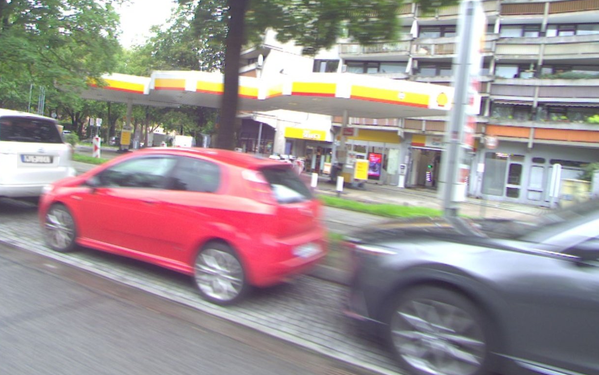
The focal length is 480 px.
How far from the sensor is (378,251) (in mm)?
4140

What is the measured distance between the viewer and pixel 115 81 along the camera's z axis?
97.6 ft

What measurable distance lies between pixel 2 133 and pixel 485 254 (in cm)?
701

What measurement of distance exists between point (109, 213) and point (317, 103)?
22158mm

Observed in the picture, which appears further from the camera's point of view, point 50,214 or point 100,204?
point 50,214

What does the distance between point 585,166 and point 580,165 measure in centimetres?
653

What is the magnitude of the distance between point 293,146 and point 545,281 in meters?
38.5

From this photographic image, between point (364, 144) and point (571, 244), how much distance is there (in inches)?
1463

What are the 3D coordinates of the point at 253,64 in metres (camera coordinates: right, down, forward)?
(-3.87, -9.69, 38.91)

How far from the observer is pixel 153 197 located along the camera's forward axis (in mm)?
5246

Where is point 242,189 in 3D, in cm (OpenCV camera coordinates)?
(-59, 2, 491)

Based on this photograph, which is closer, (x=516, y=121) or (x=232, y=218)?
(x=232, y=218)

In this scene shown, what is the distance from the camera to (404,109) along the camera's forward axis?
84.2ft

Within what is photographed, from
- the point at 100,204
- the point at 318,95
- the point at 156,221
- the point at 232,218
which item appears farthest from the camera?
the point at 318,95

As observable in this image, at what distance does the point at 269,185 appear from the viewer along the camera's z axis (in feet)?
16.2

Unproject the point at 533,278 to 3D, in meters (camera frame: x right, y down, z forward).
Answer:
(1.62, 0.61, 3.62)

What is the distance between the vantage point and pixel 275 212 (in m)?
4.82

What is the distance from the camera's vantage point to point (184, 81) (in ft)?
83.7

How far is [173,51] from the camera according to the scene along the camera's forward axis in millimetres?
47839

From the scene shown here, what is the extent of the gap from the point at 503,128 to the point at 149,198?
34146mm

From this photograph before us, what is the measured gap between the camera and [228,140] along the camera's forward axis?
27.0 feet

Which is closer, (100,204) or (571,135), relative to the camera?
(100,204)

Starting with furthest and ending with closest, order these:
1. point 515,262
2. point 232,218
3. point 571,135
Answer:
point 571,135, point 232,218, point 515,262
